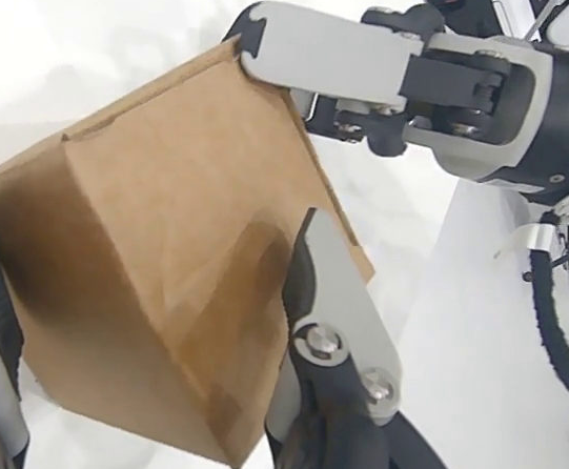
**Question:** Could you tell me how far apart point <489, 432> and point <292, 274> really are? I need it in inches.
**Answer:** 109.1

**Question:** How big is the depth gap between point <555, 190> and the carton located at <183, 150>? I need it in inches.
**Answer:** 4.1

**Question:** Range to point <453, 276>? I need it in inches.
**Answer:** 96.9

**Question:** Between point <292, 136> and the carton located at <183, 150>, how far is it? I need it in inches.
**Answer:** 1.9

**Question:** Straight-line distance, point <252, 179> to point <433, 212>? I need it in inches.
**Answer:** 13.9

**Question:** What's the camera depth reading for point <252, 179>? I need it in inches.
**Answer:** 5.1

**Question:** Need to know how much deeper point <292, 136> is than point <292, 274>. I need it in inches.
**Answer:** 1.3

